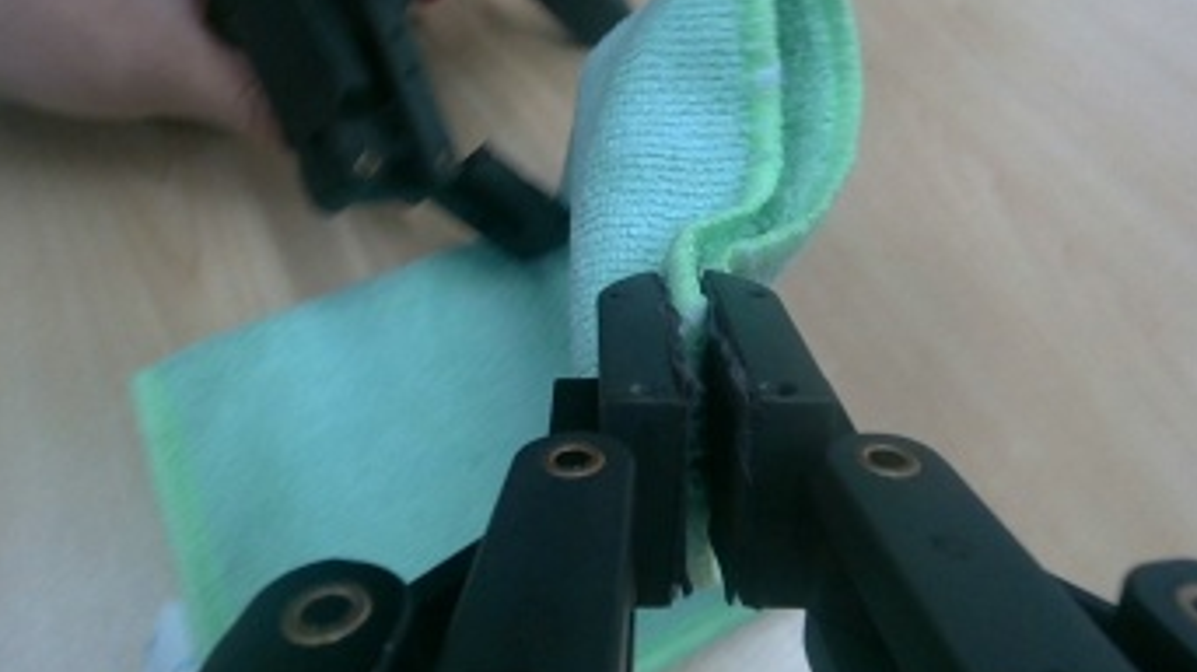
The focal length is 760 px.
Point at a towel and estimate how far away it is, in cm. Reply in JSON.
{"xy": [341, 421], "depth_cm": 20.0}
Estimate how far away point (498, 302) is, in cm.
22.0
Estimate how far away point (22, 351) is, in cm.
20.8
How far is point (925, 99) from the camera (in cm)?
26.8
